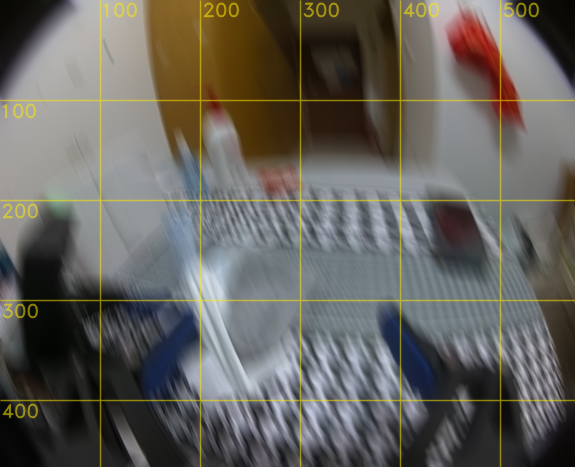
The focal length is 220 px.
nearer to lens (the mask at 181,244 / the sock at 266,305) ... the sock
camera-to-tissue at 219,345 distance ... 149 mm
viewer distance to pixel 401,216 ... 285 mm
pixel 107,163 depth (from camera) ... 200 mm
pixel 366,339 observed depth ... 158 mm
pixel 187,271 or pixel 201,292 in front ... pixel 201,292
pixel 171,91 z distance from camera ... 1150 mm
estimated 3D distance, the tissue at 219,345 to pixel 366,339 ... 116 mm
